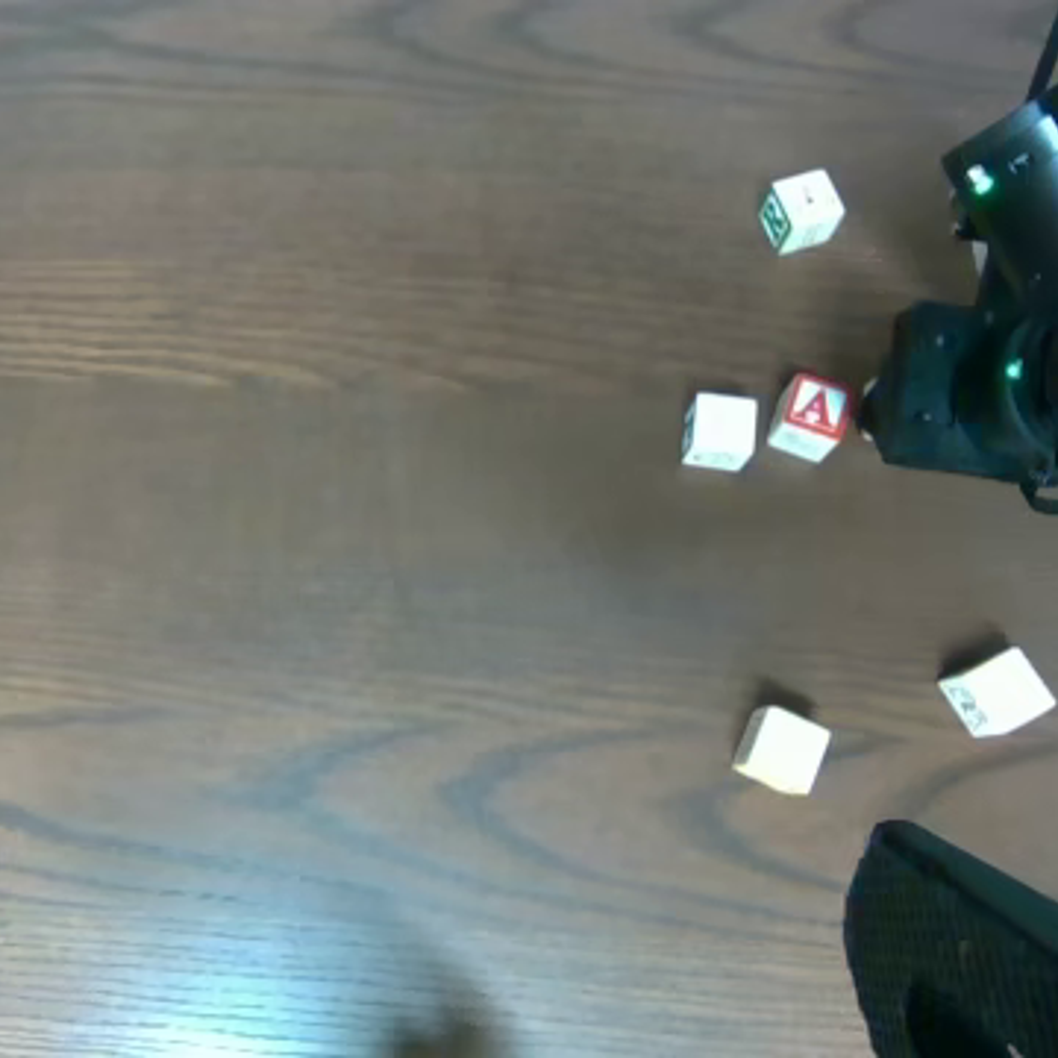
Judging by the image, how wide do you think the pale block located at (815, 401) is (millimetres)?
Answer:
Roughly 36 millimeters
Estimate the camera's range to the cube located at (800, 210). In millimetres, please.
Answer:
Roughly 510 millimeters
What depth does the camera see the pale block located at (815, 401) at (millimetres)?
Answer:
Roughly 478 millimeters
